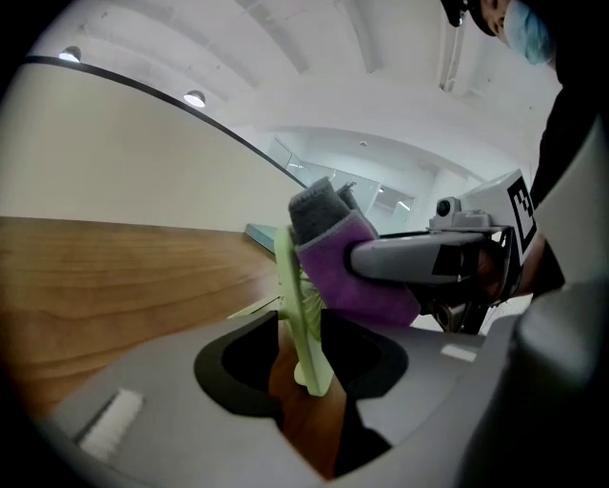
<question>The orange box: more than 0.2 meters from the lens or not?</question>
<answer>No orange box in view, so I can't say.</answer>
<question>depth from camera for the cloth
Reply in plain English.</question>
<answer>The cloth sits about 0.094 meters away.</answer>
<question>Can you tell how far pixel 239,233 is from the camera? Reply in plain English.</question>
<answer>Estimated at 0.450 meters.</answer>
